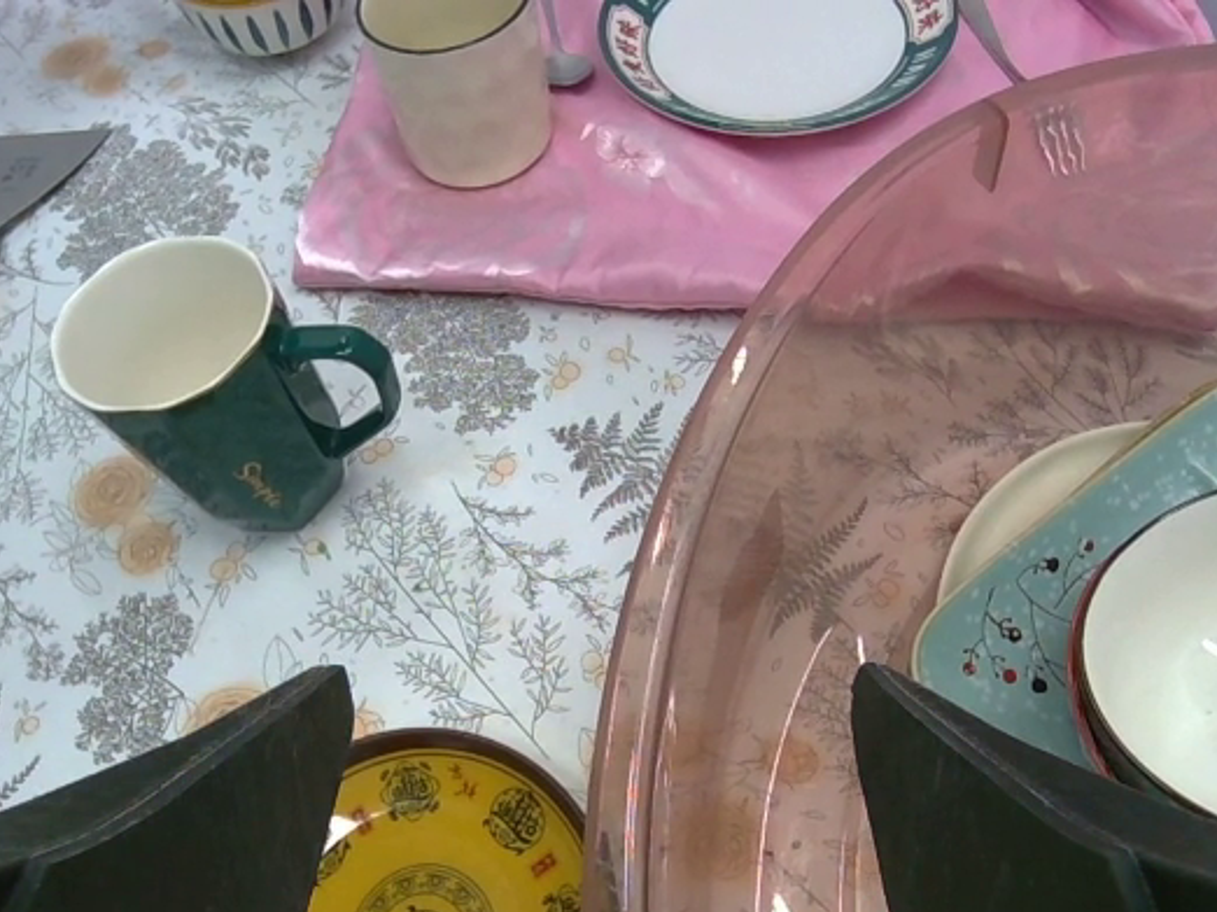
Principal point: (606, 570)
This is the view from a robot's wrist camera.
**Question:** Measured from the camera, what are the coordinates of the dark mug along x forward, y left, z up? Please use cm.
**Answer:** (33.7, 15.9, 8.2)

